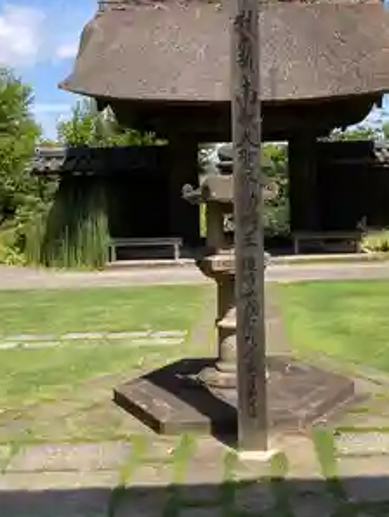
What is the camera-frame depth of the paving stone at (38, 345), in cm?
760.9
